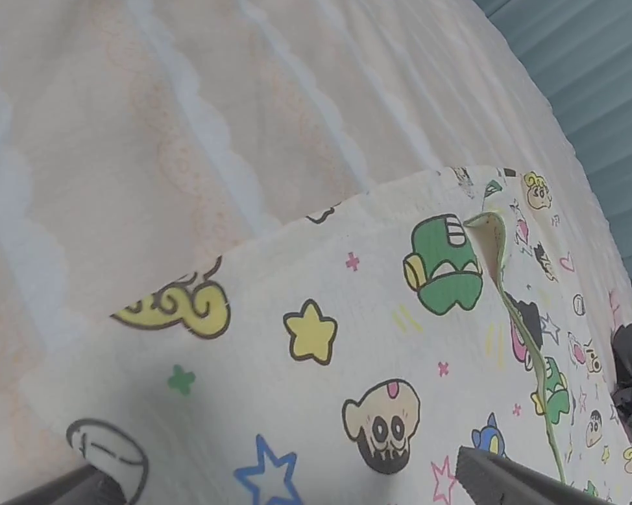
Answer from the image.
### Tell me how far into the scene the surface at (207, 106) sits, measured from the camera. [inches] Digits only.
5.2

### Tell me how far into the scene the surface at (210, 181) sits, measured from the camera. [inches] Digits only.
4.7

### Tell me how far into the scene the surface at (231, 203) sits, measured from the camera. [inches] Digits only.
4.8

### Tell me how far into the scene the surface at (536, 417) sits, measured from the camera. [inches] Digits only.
7.3

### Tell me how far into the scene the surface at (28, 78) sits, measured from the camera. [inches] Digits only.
3.5

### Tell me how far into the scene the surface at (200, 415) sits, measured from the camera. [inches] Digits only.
3.4

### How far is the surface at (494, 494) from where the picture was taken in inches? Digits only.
2.7

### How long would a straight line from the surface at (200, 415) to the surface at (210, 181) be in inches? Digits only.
3.2

